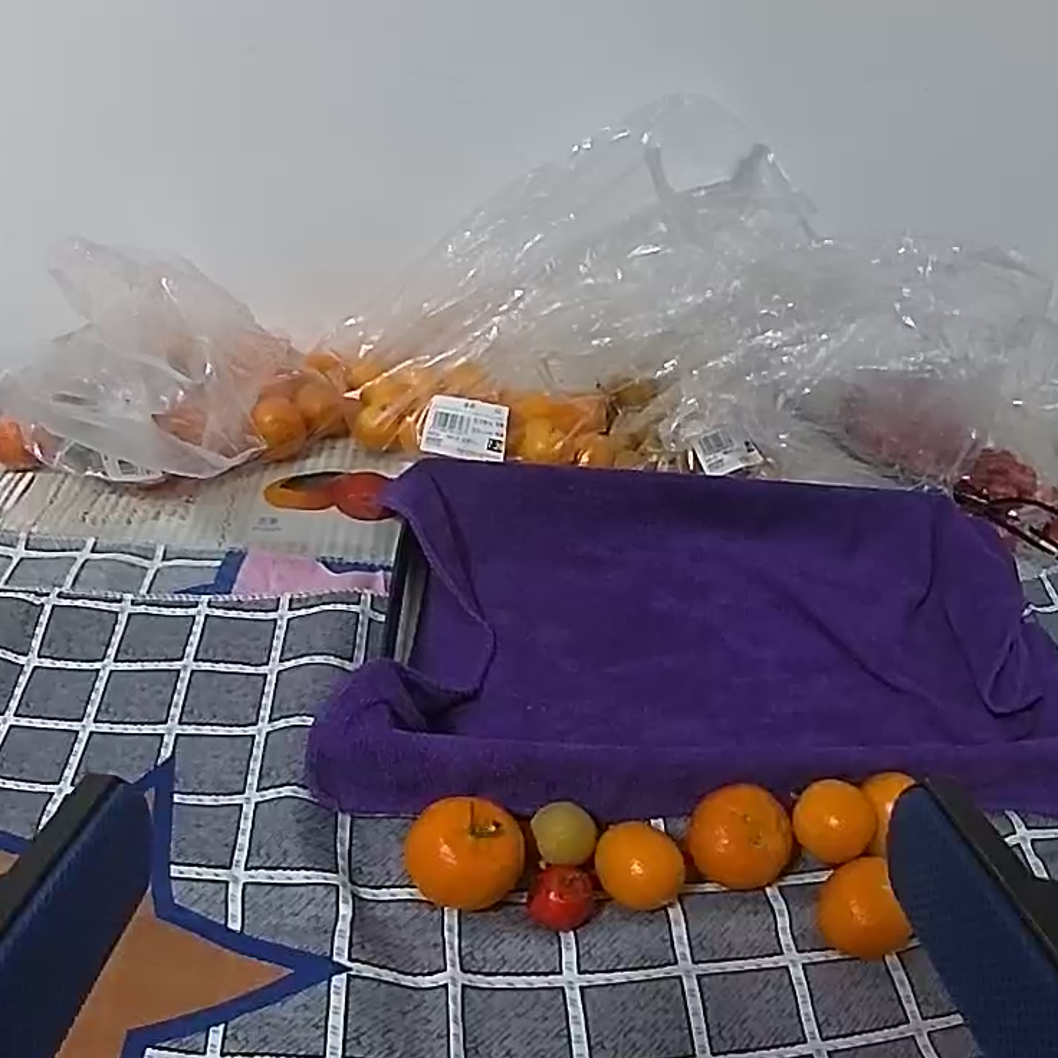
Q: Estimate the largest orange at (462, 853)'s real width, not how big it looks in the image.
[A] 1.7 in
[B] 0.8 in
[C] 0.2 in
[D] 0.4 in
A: A
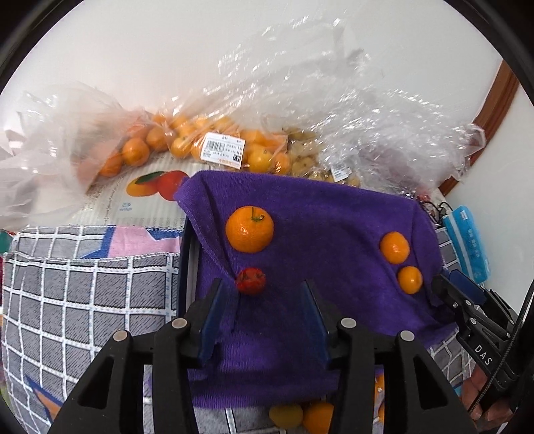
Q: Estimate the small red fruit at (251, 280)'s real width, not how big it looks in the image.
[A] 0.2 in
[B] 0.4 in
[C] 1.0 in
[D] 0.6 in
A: C
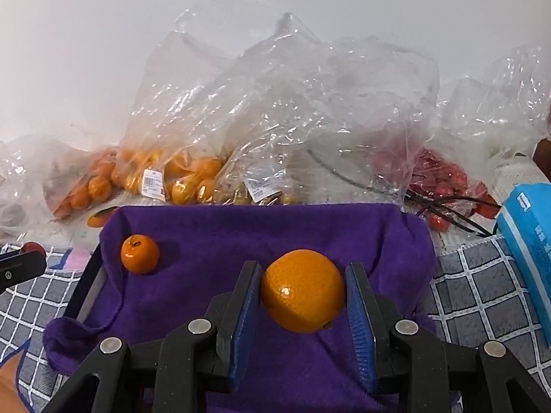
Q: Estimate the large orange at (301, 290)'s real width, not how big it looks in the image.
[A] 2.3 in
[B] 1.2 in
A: B
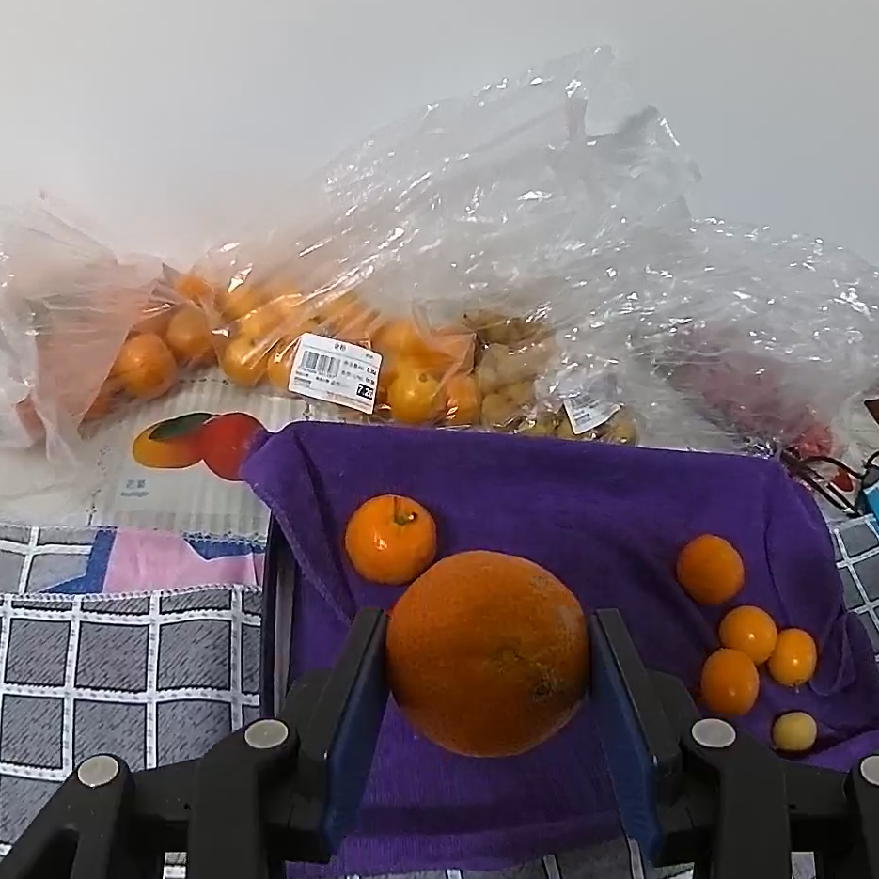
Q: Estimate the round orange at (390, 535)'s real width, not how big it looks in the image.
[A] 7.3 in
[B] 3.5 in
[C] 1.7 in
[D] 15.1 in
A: C
